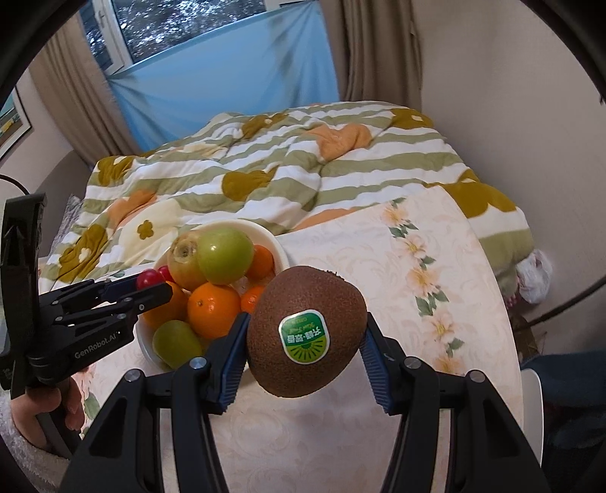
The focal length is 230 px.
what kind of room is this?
a bedroom
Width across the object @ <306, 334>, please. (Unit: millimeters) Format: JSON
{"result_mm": 47}
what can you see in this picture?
kiwi, bowl of fruit, grippers, table, bed, curtains, window
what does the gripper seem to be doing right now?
holding a brown fruit with a green sticker
